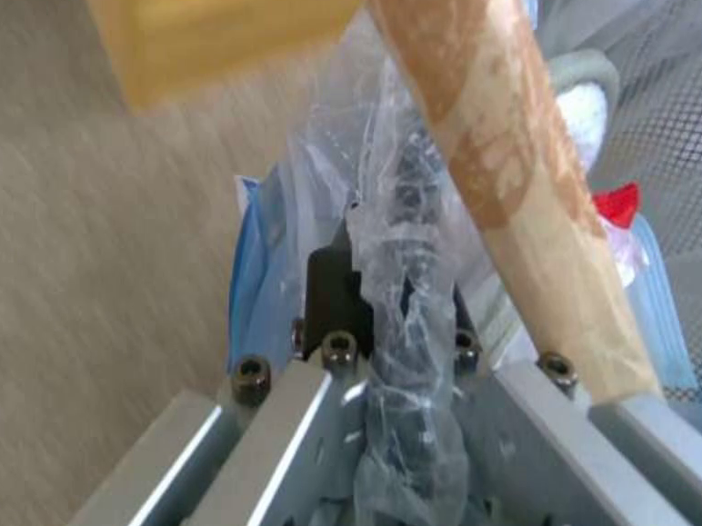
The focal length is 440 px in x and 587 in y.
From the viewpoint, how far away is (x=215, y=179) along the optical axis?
1.584ft

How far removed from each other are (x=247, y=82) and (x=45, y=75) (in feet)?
0.731

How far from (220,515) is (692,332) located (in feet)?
0.879

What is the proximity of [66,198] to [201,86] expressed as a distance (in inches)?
6.80

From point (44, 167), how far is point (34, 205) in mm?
38

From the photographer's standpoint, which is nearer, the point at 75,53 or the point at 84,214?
the point at 84,214

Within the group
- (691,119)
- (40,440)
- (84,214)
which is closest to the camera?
(691,119)

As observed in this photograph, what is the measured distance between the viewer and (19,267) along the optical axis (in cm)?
39.2

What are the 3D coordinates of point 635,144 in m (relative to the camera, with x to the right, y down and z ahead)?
(0.147, -0.046, 0.234)

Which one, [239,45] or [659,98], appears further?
[239,45]

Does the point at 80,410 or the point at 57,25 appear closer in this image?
the point at 80,410

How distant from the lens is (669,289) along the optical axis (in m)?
0.246

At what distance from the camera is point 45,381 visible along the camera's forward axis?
372 mm

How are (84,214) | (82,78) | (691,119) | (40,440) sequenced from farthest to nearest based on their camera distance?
1. (82,78)
2. (84,214)
3. (40,440)
4. (691,119)

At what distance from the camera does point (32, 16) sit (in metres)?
0.472

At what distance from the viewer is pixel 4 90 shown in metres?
0.444

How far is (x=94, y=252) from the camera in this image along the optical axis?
0.404 metres

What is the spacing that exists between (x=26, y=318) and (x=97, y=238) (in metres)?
0.079

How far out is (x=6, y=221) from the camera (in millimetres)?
404

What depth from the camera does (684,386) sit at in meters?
0.243

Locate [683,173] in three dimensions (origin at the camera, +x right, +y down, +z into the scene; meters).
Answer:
(0.167, -0.034, 0.228)

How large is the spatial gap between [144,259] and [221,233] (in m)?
0.080

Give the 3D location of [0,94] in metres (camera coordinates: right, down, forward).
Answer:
(-0.372, -0.134, 0.442)
